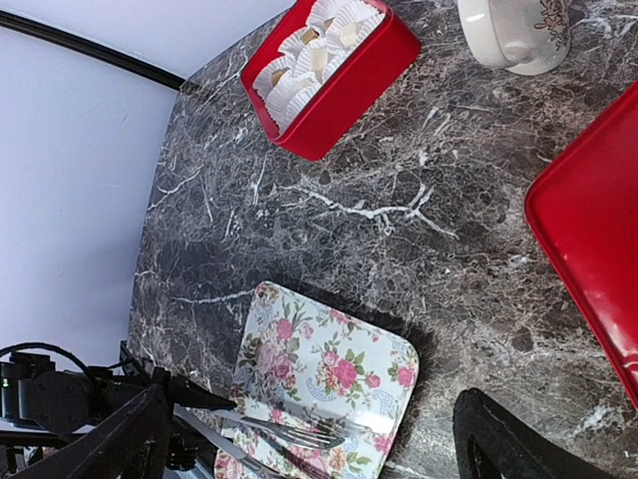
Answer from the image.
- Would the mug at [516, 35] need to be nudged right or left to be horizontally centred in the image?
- Left.
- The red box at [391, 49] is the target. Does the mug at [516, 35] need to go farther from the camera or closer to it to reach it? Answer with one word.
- Farther.
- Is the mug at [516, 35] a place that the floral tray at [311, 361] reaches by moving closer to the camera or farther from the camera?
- Closer.
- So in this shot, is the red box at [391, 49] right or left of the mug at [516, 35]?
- Left.
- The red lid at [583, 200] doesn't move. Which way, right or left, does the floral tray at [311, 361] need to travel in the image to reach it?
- Right.
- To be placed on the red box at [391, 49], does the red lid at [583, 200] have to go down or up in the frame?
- Up.
